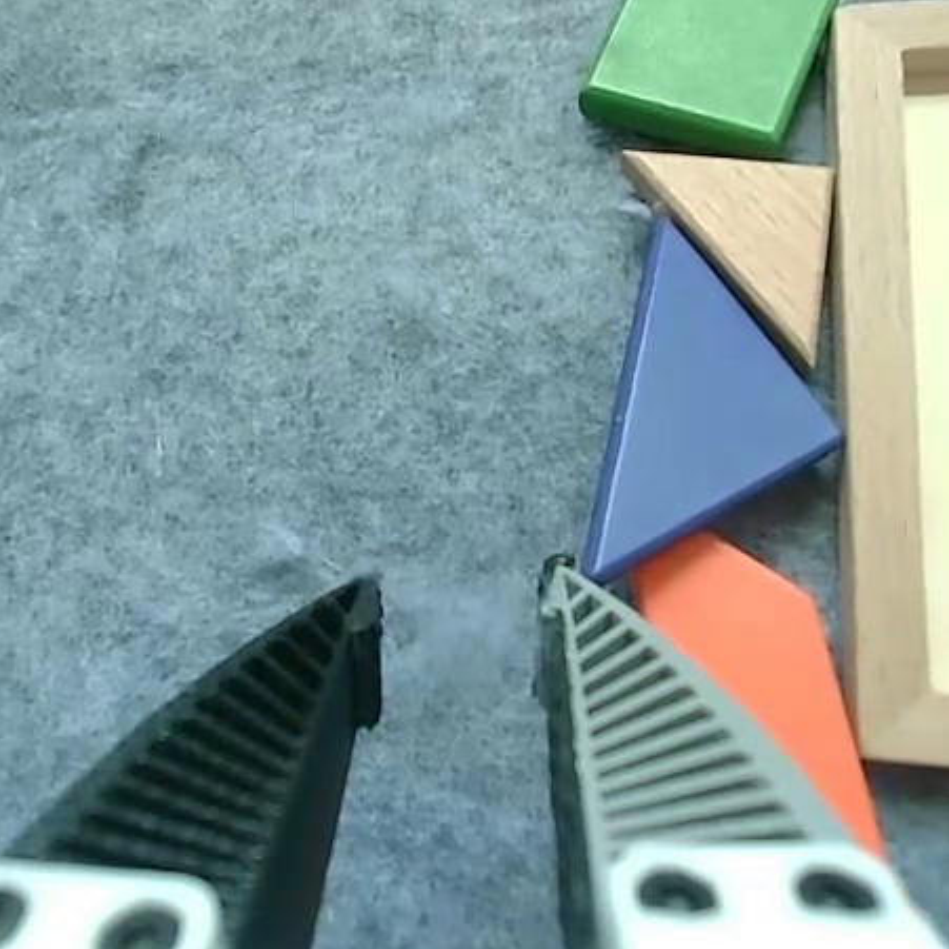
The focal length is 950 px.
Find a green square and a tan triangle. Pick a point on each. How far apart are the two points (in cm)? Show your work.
Green square: pixel (720, 26), depth ≈ 16.2 cm
Tan triangle: pixel (758, 215), depth ≈ 15.2 cm
Difference across the image ≈ 3.4 cm
Depth difference = 16.2 - 15.2 = 1.0 cm
Straight-line distance = √(difference across the image² + depth difference²) = √(3.4² + 1.0²) = 3.5 cm
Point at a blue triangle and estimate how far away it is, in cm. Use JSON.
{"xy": [716, 419], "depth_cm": 14.3}
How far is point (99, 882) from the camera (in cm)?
7.1
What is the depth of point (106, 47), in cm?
19.8
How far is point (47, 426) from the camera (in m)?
0.179
